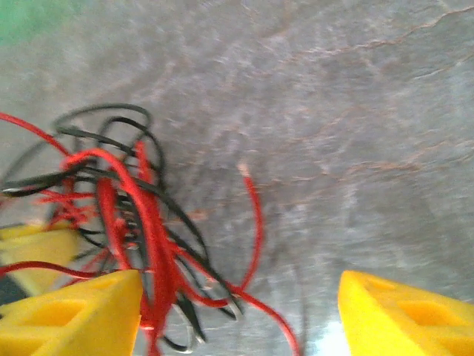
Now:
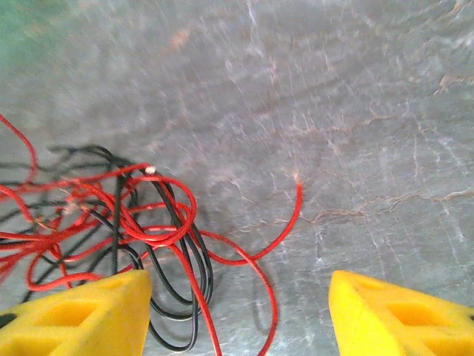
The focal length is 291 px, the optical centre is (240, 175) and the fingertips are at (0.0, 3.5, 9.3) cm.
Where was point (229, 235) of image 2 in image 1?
[238, 197]
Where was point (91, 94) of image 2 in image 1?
[95, 43]
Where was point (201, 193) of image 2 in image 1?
[205, 147]
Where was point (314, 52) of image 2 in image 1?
out of view
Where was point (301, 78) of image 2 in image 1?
out of view
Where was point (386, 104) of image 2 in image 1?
out of view
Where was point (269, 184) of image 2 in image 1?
[283, 131]
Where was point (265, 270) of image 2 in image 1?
[277, 241]
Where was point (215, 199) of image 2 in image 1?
[221, 154]
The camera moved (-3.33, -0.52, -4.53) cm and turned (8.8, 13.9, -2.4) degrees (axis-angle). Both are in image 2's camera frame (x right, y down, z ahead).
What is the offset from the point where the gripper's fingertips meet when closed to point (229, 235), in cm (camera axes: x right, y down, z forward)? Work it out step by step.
In image 1: (238, 197)
Lens distortion: small
Corrected for the turn = (238, 197) rotated by (-8.8, -13.9, 2.4) degrees = (163, 243)
Parallax in x = 163 − 229 = -66 px
Pixels from centre = 163 − 240 = -77 px
Depth = (focal length × move right − pixels from centre × move ahead) ÷ parallax = (291 × (-3.33) − (-77) × (-4.53)) ÷ (-66) = (-969.03 − 348.81) ÷ (-66) = -1317.84 ÷ (-66) = 20.0 cm
Right of the camera = (x − centre x) × depth ÷ focal length = (229 − 240) × 20.0 ÷ 291 = -0.8 cm
Down from the camera = (y − centre y) × depth ÷ focal length = (235 − 175) × 20.0 ÷ 291 = 4.1 cm
Offset = (right, down, depth) − fingertips = (-0.8, 4.1, 20.0) − (0.0, 3.5, 9.3) = (-0.8, 0.6, 10.7) cm
Between the fingers? no
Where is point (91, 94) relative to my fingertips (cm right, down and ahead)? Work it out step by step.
In image 1: (95, 43)
Lens distortion: small
Corrected for the turn = (95, 43) rotated by (-8.8, -13.9, 2.4) degrees = (12, 69)
Parallax in x = 12 − 91 = -79 px
Pixels from centre = 12 − 240 = -228 px
Depth = (focal length × move right − pixels from centre × move ahead) ÷ parallax = (291 × (-3.33) − (-228) × (-4.53)) ÷ (-79) = (-969.03 − 1032.84) ÷ (-79) = -2001.87 ÷ (-79) = 25.3 cm
Right of the camera ≈ -13.1 cm
Down from the camera ≈ -7.1 cm
Offset = (right, down, depth) − fingertips = (-13.1, -7.1, 25.3) − (0.0, 3.5, 9.3) = (-13.1, -10.6, 16.0) cm
Between the fingers? no
